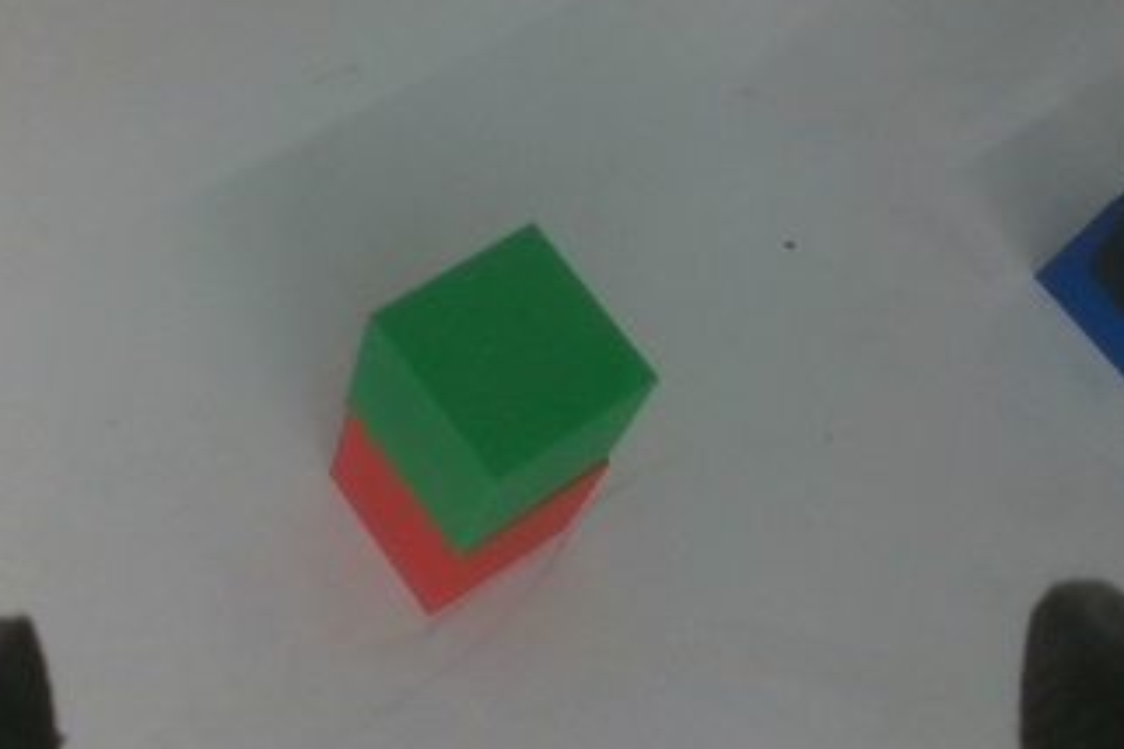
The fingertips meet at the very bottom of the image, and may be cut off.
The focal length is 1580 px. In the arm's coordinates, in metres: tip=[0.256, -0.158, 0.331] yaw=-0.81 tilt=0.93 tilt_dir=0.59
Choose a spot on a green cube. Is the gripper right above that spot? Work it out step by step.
Green cube: pixel (502, 386)
Where the gripper would land: below the picture
Gap right in the picture: about 0.038 m
Gap up in the picture: about 0.135 m
Picture right, in the arm's axes = (cos(yaw), sin(yaw)) = (cos(-0.81), sin(-0.81)) = (0.689, -0.724)
Picture up, in the arm's axes = (-sin(yaw), cos(yaw)) = (0.724, 0.689)
Move = gap right * picture right + gap up * picture up = 0.038 * (0.689, -0.724) + 0.135 * (0.724, 0.689) = (0.124, 0.066) m
Goal = tip + move = (0.256, -0.158) + (0.124, 0.066) = (0.380, -0.092) m
Length of the move = sqrt(0.124^2 + 0.066^2) = 0.140 m
Lined up (within 0.02 m)? 0.140 >= 0.02, so no
